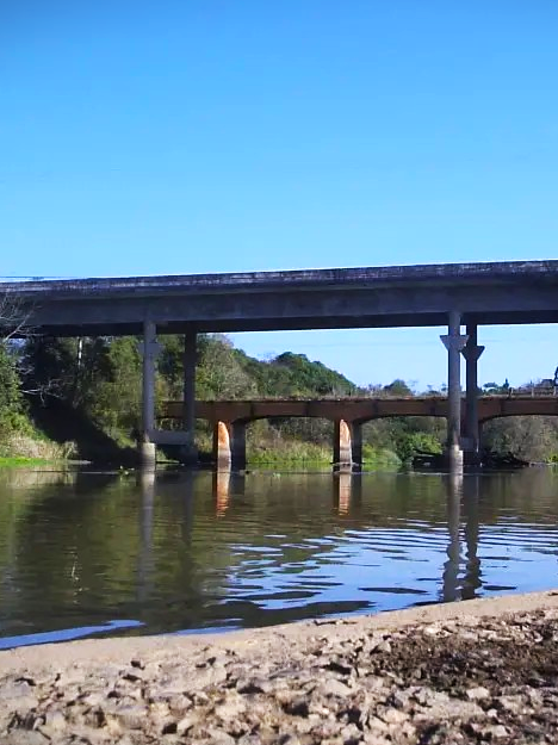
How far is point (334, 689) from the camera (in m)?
6.11
